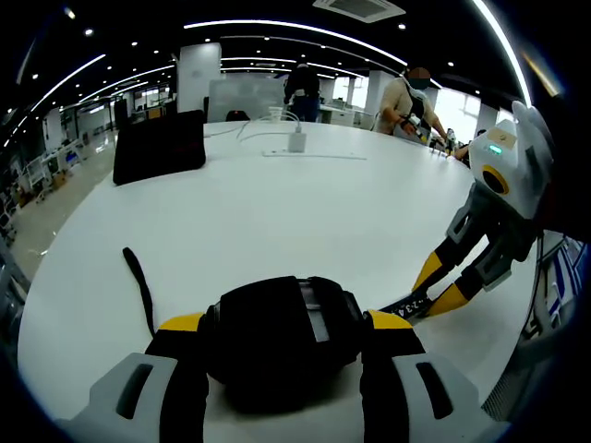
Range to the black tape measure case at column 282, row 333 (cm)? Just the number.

6.6

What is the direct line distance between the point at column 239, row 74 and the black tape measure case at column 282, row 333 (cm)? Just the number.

675.1

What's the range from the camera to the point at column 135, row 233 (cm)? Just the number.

21.1

